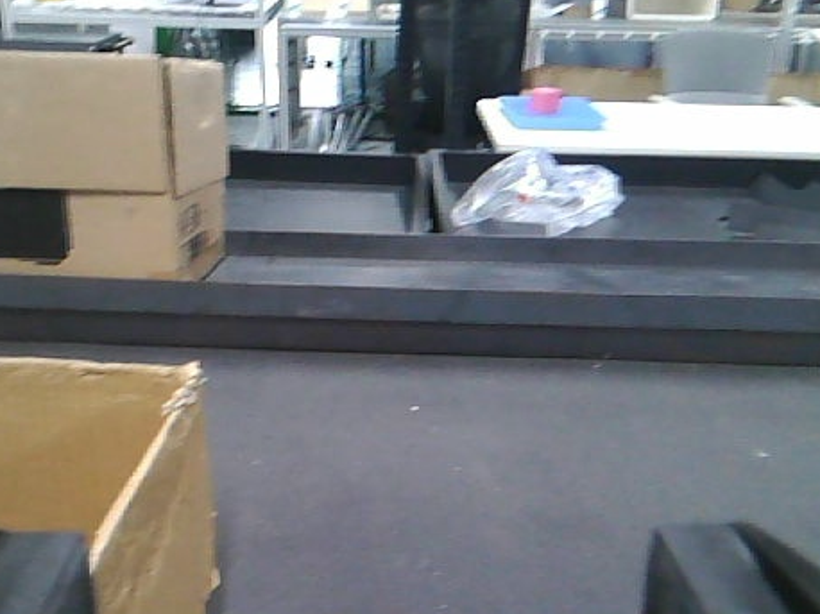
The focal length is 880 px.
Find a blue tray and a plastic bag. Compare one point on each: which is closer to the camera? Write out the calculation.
Blue tray: pixel (579, 115), depth ≈ 218.0 cm
Plastic bag: pixel (530, 188), depth ≈ 157.9 cm
Comparison: 157.9 < 218.0
Answer: plastic bag
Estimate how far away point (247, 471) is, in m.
0.731
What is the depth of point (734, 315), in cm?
89.7
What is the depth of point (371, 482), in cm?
71.8
